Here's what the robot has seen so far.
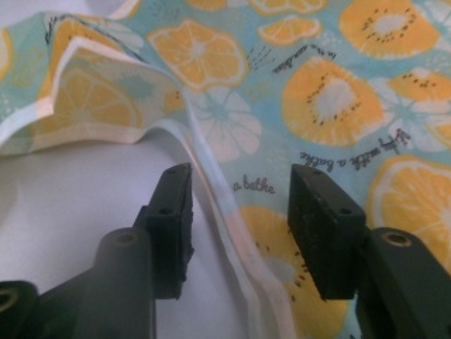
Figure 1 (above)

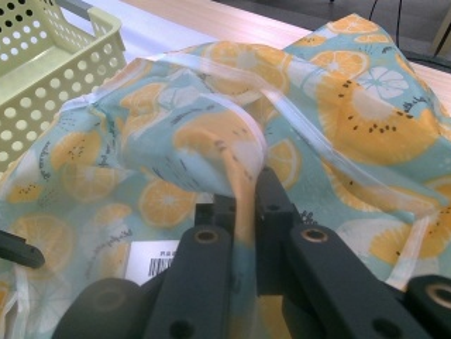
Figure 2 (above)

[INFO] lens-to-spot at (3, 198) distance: 0.22 m
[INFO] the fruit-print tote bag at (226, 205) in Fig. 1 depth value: 0.10 m
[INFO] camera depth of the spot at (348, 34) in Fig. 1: 0.16 m
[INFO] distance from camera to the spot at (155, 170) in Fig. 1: 0.12 m
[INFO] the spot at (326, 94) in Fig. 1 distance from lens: 0.13 m
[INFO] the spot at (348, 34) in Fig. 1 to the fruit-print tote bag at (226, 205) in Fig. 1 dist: 0.12 m
